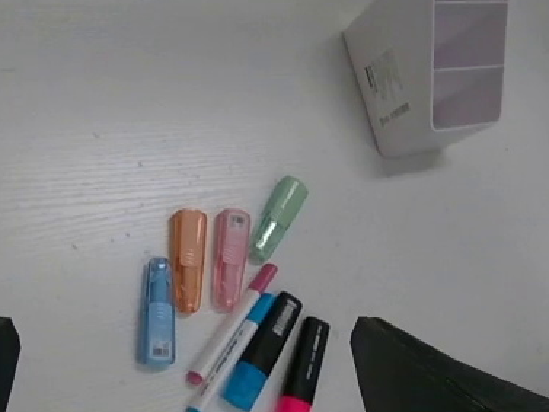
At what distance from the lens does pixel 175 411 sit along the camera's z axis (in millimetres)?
421

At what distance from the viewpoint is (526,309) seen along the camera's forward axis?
63.4 centimetres

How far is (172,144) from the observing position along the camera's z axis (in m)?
0.49

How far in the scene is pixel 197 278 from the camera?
0.45 meters

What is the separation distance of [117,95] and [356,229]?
0.25 m

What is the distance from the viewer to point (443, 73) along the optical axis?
56.6cm

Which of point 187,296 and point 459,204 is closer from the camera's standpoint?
point 187,296

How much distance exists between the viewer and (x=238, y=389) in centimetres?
43.7

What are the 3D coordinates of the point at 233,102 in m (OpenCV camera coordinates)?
(-0.038, -0.093, 0.528)

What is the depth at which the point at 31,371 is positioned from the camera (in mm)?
379

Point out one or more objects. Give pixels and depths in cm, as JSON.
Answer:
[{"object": "stationery", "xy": [230, 303], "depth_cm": 46.5}]

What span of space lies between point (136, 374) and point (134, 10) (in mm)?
313

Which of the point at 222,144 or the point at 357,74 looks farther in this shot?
the point at 357,74

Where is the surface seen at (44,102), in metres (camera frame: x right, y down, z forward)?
(-0.182, -0.082, 0.442)

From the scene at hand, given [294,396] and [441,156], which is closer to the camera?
[294,396]

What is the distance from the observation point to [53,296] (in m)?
0.40

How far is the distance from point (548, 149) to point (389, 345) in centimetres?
67.9

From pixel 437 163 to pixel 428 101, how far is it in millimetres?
118
